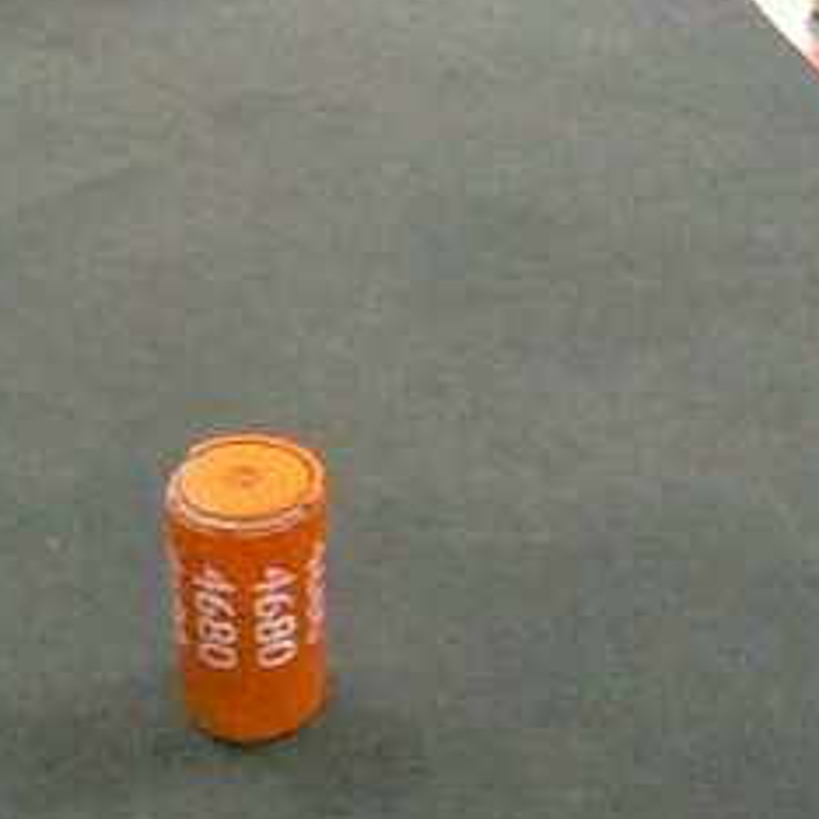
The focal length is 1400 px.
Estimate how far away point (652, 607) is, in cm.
47.0
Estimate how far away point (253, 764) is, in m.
0.404
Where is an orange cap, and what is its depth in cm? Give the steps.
Position in the image: (250, 593)
Edges: (246, 435), (246, 743)
Size in pixels = 743 - 435 = 308 px
Physical size ≈ 9.0 cm
Distance from the camera = focal length * physical size / size in pixels = 1400 * 9.0 / 308 = 40.9 cm
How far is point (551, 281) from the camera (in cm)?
71.6
